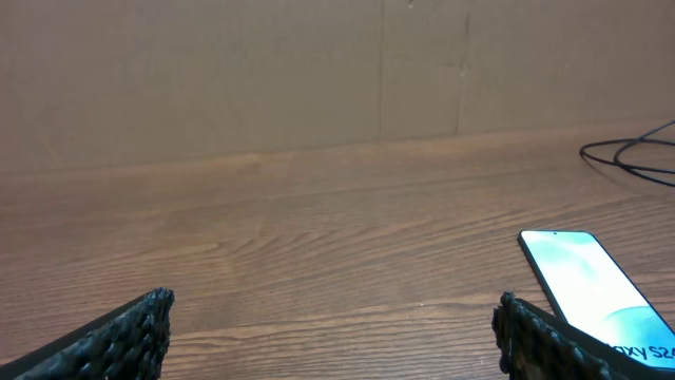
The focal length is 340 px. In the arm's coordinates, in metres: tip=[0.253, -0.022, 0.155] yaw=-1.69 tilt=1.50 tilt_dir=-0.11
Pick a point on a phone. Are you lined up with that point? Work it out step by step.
Phone: at (596, 299)
Going straight down, the gripper lands: below the picture
Offset right in the picture: about 0.217 m
Offset up in the picture: about 0.141 m
Picture right, in the arm's axes = (cos(yaw), sin(yaw)) = (cos(-1.69), sin(-1.69)) = (-0.119, -0.993)
Picture up, in the arm's axes = (-sin(yaw), cos(yaw)) = (0.993, -0.119)
Move = offset right * picture right + offset up * picture up = 0.217 * (-0.119, -0.993) + 0.141 * (0.993, -0.119) = (0.114, -0.232) m
Target = tip + move = (0.253, -0.022) + (0.114, -0.232) = (0.367, -0.254) m
Distance to move = sqrt(0.114^2 + (-0.232)^2) = 0.258 m
Lined up (within 0.02 m)? 0.258 >= 0.02, so no
